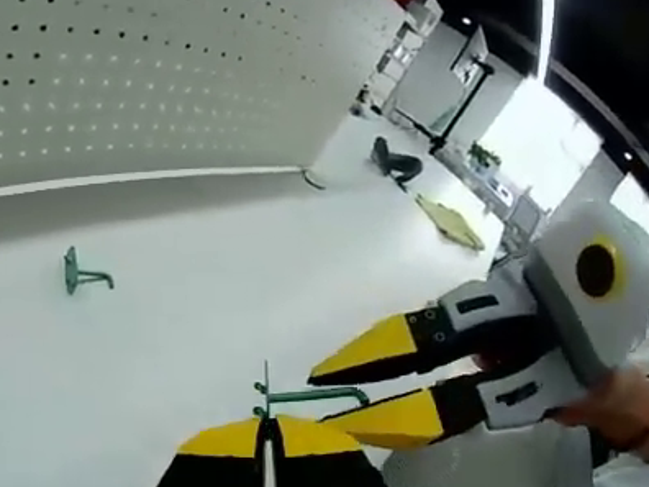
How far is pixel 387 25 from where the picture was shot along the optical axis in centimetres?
50.3

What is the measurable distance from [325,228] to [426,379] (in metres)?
0.27

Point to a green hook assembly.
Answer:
[313, 394]

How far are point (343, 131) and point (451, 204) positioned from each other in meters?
0.50

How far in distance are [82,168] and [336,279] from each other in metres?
0.34

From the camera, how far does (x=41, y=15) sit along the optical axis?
16.0 cm

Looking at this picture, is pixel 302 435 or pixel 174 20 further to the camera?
pixel 174 20

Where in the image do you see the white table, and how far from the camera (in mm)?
(23,379), 155 mm

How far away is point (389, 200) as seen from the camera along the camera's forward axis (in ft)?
2.77

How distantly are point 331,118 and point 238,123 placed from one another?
21.4 centimetres

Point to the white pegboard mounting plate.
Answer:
[105, 51]

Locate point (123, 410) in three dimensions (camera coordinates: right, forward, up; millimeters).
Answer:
(-135, 191, -118)

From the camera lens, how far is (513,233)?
11.081 feet

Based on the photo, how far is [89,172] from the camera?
1.040ft

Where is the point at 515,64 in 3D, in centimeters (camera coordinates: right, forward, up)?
(318.8, 439.9, 279.9)

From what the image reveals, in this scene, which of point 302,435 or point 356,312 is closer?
point 302,435

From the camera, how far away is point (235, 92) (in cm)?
39.9

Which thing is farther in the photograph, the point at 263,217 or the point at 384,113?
the point at 384,113

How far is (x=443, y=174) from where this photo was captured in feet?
5.53

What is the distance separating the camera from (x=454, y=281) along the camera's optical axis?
71.3 centimetres
